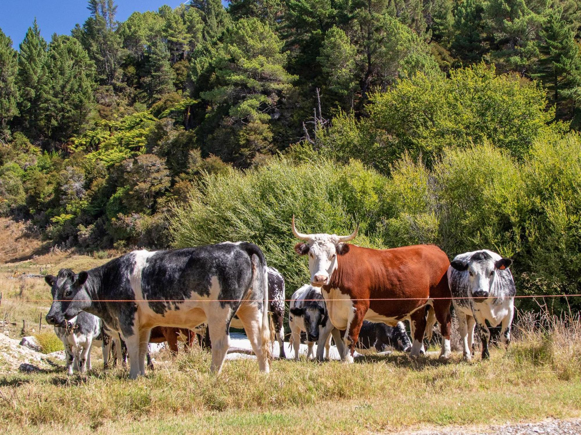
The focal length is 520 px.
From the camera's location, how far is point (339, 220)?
26516 mm

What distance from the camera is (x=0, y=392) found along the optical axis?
23.9 ft

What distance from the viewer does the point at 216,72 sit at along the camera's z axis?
6259 centimetres

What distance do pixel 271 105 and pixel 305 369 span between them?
52.8 meters

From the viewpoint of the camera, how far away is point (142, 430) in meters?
6.39

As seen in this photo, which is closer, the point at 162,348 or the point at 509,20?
the point at 162,348

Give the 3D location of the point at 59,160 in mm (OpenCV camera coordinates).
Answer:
(-35314, -8690, 79938)

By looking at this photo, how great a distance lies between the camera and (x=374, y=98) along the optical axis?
45.1 m

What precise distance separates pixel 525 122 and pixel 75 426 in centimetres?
3601

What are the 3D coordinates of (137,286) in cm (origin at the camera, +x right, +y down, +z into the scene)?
(-273, 124, 930)

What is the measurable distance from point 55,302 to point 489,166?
20526mm

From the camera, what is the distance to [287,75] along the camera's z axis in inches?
2378

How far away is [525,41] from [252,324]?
190 ft

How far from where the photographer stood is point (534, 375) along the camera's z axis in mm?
8461

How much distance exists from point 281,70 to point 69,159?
3748 cm

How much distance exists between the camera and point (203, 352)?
1002cm

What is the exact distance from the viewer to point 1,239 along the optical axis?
6856 cm

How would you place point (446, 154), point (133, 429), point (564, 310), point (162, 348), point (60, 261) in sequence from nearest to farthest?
point (133, 429)
point (162, 348)
point (564, 310)
point (446, 154)
point (60, 261)

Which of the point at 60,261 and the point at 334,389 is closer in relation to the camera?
the point at 334,389

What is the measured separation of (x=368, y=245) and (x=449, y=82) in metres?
21.4

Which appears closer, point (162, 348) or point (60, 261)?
point (162, 348)

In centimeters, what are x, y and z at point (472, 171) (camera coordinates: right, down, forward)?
(860, -219, 2473)

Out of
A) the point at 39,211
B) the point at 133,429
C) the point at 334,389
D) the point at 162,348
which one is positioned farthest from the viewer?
the point at 39,211
